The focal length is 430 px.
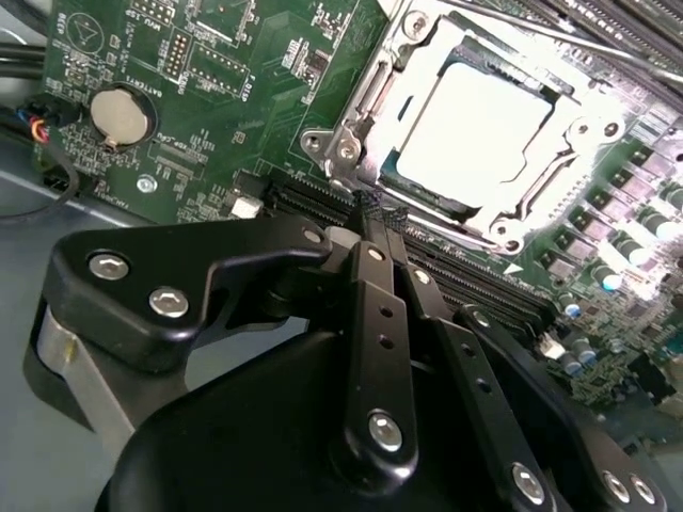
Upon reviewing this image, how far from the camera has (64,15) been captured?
0.14m

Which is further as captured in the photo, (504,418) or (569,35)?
(569,35)

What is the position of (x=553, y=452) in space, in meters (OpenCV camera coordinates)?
(0.044, 0.041, 0.087)

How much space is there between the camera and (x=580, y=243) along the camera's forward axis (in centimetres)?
17.0

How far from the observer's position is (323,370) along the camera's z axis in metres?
0.08

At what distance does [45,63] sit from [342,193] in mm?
115

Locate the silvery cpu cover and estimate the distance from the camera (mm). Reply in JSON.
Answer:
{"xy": [470, 130], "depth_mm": 147}

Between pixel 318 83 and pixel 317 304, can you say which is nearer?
pixel 317 304

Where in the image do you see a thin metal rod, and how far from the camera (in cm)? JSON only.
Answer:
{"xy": [590, 44], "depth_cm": 13.8}

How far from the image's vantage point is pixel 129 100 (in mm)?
147

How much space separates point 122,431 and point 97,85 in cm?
13.5

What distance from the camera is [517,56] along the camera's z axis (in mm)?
139

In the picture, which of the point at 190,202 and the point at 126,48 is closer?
the point at 126,48

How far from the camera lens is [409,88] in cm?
14.2

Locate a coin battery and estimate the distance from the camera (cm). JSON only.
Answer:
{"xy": [114, 114], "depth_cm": 15.0}

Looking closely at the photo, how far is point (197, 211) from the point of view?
0.18m

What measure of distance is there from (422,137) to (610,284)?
106mm

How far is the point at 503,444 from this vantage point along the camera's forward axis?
70mm

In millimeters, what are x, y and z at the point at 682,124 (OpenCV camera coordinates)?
(124, -47, 152)

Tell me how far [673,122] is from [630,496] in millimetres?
137
